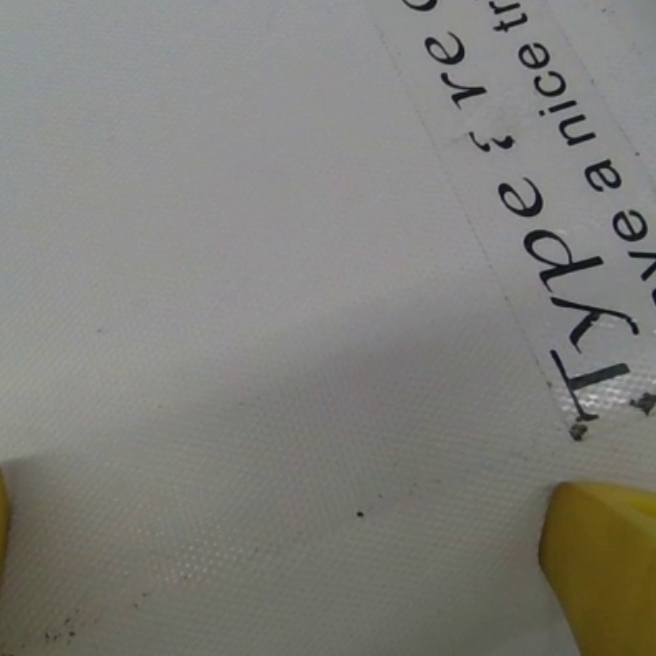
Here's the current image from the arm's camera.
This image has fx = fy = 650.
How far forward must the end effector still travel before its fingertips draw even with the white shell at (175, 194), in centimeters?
Approx. 4.1 centimeters.

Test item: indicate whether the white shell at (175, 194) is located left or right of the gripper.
Hmm, left.

